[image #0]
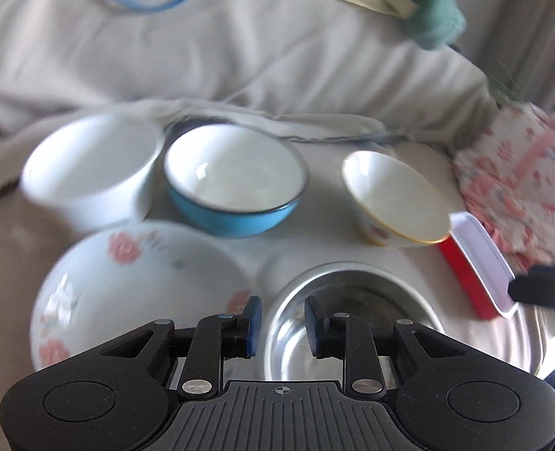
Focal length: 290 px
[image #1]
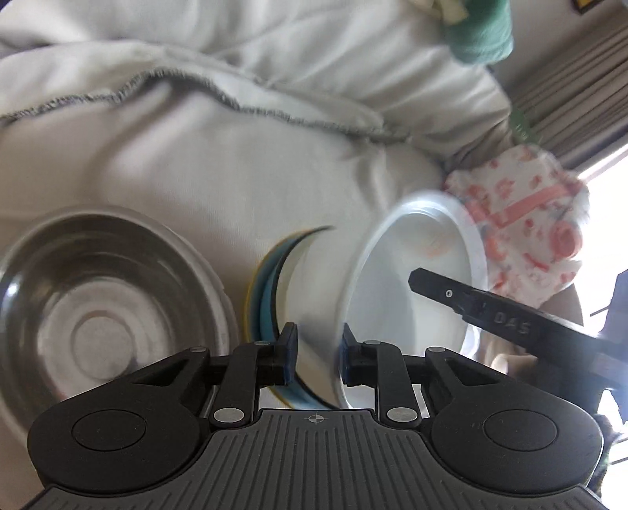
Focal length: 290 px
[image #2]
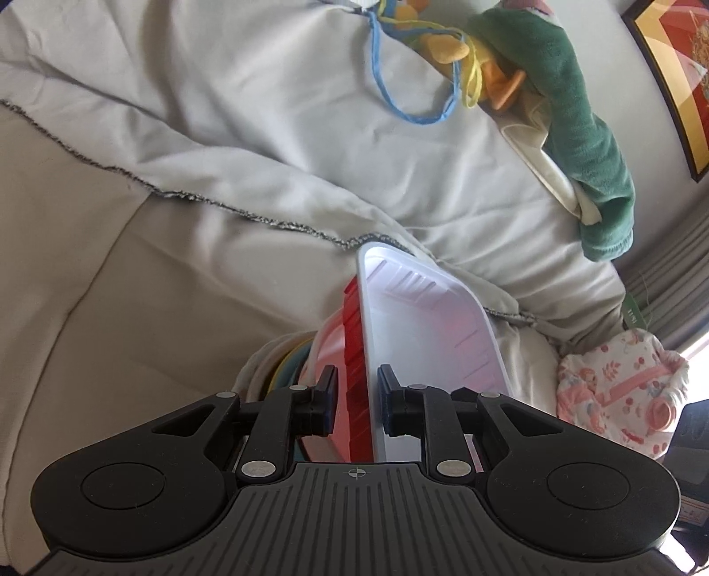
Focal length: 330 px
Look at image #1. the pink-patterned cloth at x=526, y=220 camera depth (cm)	53.7
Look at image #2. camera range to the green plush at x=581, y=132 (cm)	39.1
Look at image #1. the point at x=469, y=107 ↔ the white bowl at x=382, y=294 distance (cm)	64.6
